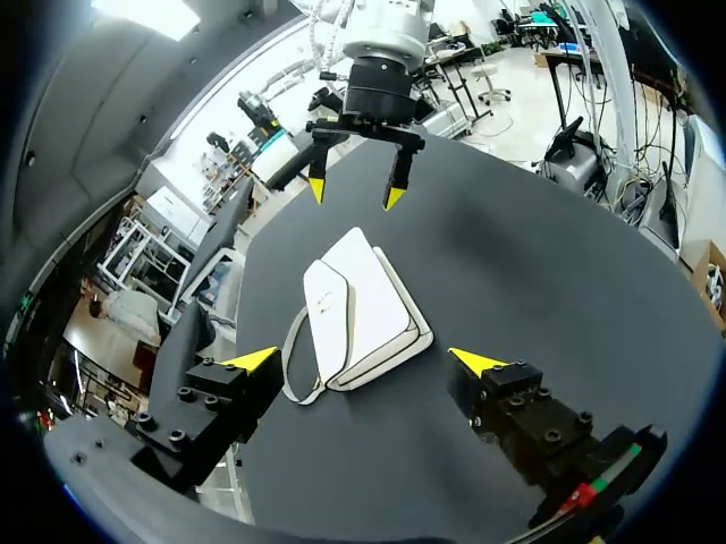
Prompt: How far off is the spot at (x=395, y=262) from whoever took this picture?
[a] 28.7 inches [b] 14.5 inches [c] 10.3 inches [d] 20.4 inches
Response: [b] 14.5 inches

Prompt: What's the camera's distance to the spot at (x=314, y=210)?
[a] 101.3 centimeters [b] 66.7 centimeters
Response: [b] 66.7 centimeters

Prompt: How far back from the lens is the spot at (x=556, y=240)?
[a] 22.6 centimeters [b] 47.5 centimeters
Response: [a] 22.6 centimeters

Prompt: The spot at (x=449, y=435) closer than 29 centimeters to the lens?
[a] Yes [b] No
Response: [a] Yes

